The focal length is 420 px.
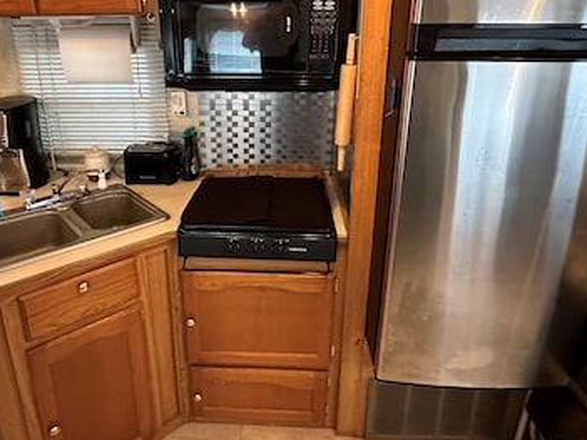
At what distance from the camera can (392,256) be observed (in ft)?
4.38

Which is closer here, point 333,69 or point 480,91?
point 480,91

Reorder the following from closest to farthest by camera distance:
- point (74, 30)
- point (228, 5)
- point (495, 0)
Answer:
1. point (495, 0)
2. point (228, 5)
3. point (74, 30)

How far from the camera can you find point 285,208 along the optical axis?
65.9 inches

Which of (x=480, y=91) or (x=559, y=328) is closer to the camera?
(x=480, y=91)

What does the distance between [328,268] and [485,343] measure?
21.3 inches

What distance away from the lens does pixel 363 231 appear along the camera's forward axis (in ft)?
4.99

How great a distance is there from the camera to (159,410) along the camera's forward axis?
5.88 feet

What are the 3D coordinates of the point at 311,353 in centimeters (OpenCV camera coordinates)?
(6, 50, 175)

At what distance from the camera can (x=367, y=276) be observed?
160cm

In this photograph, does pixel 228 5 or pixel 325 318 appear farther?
pixel 325 318

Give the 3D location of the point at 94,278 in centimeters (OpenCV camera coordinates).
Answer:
(-66, 18, 137)

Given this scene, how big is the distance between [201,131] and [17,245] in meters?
0.90

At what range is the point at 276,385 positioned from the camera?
6.01ft

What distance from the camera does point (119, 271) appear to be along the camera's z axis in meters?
1.43

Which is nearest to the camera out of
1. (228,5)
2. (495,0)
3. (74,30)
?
(495,0)

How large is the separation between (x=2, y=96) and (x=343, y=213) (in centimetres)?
169

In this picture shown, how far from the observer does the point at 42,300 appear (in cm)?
127

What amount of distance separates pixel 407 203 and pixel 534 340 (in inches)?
24.7

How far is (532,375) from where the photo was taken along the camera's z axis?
1503 millimetres

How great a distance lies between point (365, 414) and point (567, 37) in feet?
5.06

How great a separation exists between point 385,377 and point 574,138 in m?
0.93

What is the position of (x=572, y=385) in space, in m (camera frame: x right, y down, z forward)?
(0.95, 0.54, 1.62)
